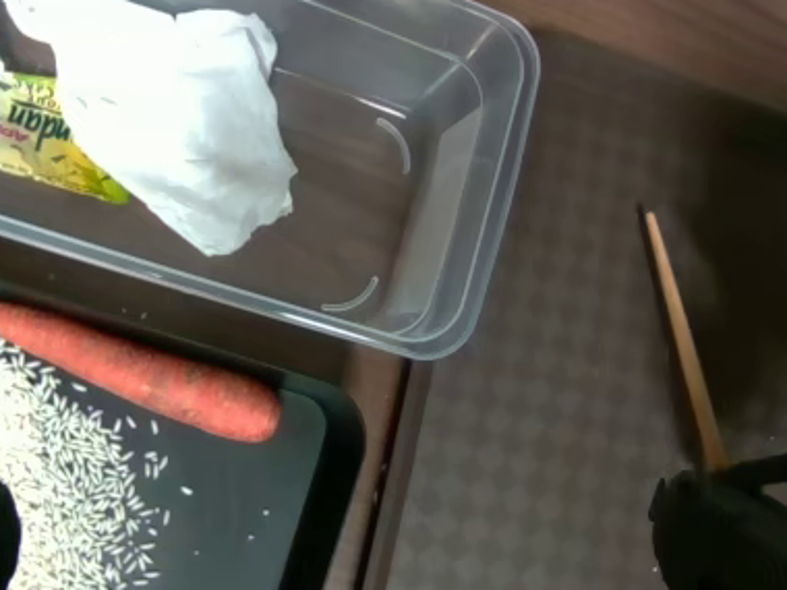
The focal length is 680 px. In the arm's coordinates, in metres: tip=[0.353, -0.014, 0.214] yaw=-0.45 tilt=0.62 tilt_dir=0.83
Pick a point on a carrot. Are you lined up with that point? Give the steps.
Carrot: at (206, 396)
Spot straight below the gripper: (243, 410)
Offset right in the image ≈ -0.016 m
Offset up in the image ≈ 0.006 m
Image right, in the arm's axes = (cos(yaw), sin(yaw)) = (cos(-0.45), sin(-0.45)) = (0.900, -0.435)
Image up, in the arm's axes = (-sin(yaw), cos(yaw)) = (0.435, 0.900)
Move = offset right · image right + offset up · image up = -0.016 · (0.900, -0.435) + 0.006 · (0.435, 0.900) = (-0.012, 0.012) m
Goal = tip + move = (0.353, -0.014) + (-0.012, 0.012) = (0.341, -0.002) m
Distance to move = √((-0.012)² + 0.012²) = 0.017 m
Lined up (within 0.02 m)? 0.017 < 0.02, so yes
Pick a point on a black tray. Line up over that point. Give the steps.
Black tray: at (272, 487)
Spot straight below the gripper: (243, 410)
Offset right in the image ≈ 0.016 m
Offset up in the image ≈ -0.037 m
Image right, in the arm's axes = (cos(yaw), sin(yaw)) = (cos(-0.45), sin(-0.45)) = (0.900, -0.435)
Image up, in the arm's axes = (-sin(yaw), cos(yaw)) = (0.435, 0.900)
Move = offset right · image right + offset up · image up = 0.016 · (0.900, -0.435) + (-0.037) · (0.435, 0.900) = (-0.002, -0.040) m
Goal = tip + move = (0.353, -0.014) + (-0.002, -0.040) = (0.351, -0.054) m
Distance to move = √((-0.002)² + (-0.040)²) = 0.040 m
Lined up before moving (within 0.02 m)? 0.040 ≥ 0.02, so no
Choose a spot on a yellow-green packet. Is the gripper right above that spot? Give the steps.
Yellow-green packet: at (13, 137)
Spot straight below the gripper: (243, 410)
Offset right in the image ≈ -0.102 m
Offset up in the image ≈ 0.116 m
Image right, in the arm's axes = (cos(yaw), sin(yaw)) = (cos(-0.45), sin(-0.45)) = (0.900, -0.435)
Image up, in the arm's axes = (-sin(yaw), cos(yaw)) = (0.435, 0.900)
Move = offset right · image right + offset up · image up = -0.102 · (0.900, -0.435) + 0.116 · (0.435, 0.900) = (-0.041, 0.149) m
Goal = tip + move = (0.353, -0.014) + (-0.041, 0.149) = (0.312, 0.135) m
Distance to move = √((-0.041)² + 0.149²) = 0.155 m
Lined up (within 0.02 m)? 0.155 ≥ 0.02, so no
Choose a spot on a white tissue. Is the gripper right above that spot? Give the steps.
White tissue: at (164, 98)
Spot straight below the gripper: (243, 410)
Offset right in the image ≈ -0.038 m
Offset up in the image ≈ 0.134 m
Image right, in the arm's axes = (cos(yaw), sin(yaw)) = (cos(-0.45), sin(-0.45)) = (0.900, -0.435)
Image up, in the arm's axes = (-sin(yaw), cos(yaw)) = (0.435, 0.900)
Move = offset right · image right + offset up · image up = -0.038 · (0.900, -0.435) + 0.134 · (0.435, 0.900) = (0.024, 0.137) m
Goal = tip + move = (0.353, -0.014) + (0.024, 0.137) = (0.377, 0.123) m
Distance to move = √(0.024² + 0.137²) = 0.139 m
Lined up (within 0.02 m)? 0.139 ≥ 0.02, so no
